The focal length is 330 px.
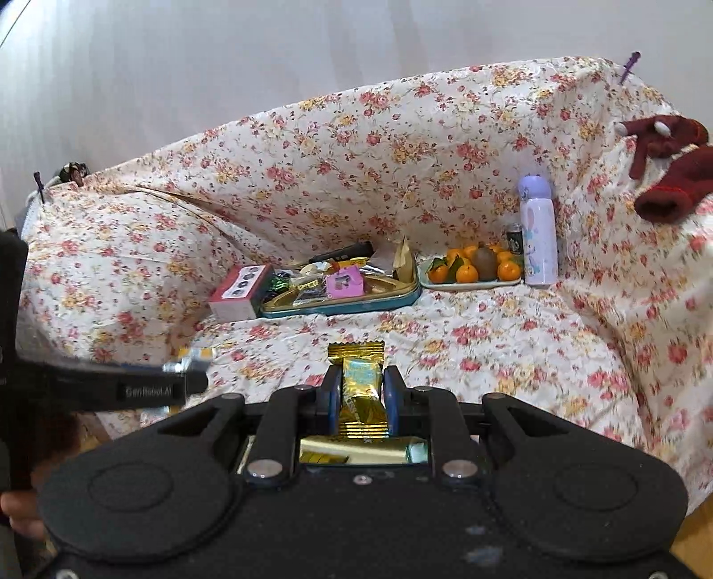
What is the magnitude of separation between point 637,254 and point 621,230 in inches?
2.27

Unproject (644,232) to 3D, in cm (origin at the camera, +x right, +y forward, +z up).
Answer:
(33.5, 29.0, 7.2)

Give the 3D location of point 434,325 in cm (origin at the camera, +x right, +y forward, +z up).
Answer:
(10.8, 50.9, -5.1)

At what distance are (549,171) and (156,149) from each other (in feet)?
2.925

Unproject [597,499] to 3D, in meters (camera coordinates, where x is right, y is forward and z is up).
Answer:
(0.041, 0.039, -0.036)

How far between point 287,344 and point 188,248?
311mm

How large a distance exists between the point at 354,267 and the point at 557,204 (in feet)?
1.325

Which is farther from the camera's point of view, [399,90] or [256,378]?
[399,90]

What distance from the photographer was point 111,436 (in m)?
0.414

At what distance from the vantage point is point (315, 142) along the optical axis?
0.596 m

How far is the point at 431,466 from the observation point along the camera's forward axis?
58 millimetres

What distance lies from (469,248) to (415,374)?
346 mm

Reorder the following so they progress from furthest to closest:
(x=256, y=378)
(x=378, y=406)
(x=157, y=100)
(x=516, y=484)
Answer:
1. (x=157, y=100)
2. (x=256, y=378)
3. (x=378, y=406)
4. (x=516, y=484)

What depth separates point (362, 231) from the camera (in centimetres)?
71.0

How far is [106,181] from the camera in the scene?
0.695 metres

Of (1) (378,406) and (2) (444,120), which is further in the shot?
(2) (444,120)

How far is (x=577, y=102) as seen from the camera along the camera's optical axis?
0.461 m

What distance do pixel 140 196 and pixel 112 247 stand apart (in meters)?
0.193

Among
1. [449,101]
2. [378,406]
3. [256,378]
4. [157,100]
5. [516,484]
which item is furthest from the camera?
[157,100]

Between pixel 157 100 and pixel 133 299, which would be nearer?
pixel 133 299

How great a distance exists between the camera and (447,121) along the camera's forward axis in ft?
1.747

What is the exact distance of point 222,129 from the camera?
2.050 feet

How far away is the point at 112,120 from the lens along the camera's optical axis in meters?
0.642
